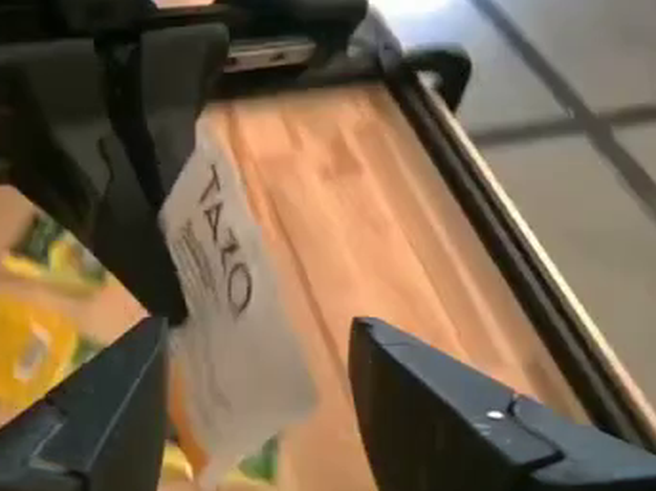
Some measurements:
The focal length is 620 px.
Prompt: Can you see whether point column 31, row 258 or point column 261, row 54 is farther from the camera?
Response: Point column 31, row 258.

Prompt: Can you see whether point column 131, row 71 or point column 574, row 98 is farther from the camera?
Response: Point column 574, row 98.

Prompt: Can you see whether point column 509, row 62 or point column 620, row 190 is farther from the camera?
Response: Point column 509, row 62.

Prompt: distance from camera to point column 634, row 69, in m?
Response: 2.14 m.

